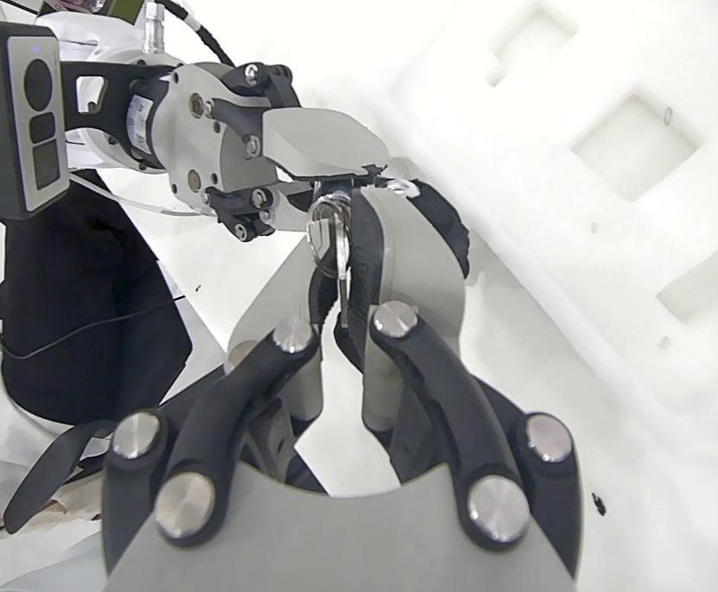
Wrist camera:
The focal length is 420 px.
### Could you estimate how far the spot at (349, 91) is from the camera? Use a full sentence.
The range from the camera to the spot at (349, 91) is 34.5 cm.

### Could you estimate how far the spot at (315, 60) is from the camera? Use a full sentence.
The range from the camera to the spot at (315, 60) is 35.8 cm.

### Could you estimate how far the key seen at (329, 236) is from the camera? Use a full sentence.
The range from the camera to the key seen at (329, 236) is 11.3 cm.

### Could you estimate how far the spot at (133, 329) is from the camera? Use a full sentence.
The range from the camera to the spot at (133, 329) is 73.6 cm.

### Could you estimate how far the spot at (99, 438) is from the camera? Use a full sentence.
The range from the camera to the spot at (99, 438) is 70.2 cm.

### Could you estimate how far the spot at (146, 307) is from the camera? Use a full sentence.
The range from the camera to the spot at (146, 307) is 72.3 cm.

